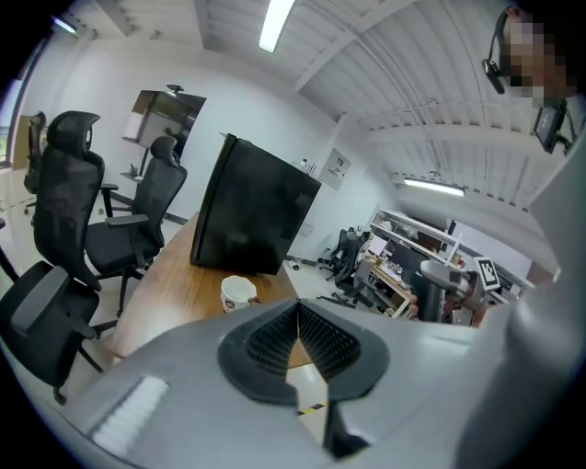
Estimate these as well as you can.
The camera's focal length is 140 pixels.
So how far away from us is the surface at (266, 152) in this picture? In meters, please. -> Around 0.399m.
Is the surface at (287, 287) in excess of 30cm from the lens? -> Yes
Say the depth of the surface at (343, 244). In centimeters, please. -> About 248.5cm.
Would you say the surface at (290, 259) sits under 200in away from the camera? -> Yes
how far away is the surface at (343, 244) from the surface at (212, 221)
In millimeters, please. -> Around 2397mm.
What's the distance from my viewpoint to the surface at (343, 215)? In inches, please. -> It's about 104.6in away.
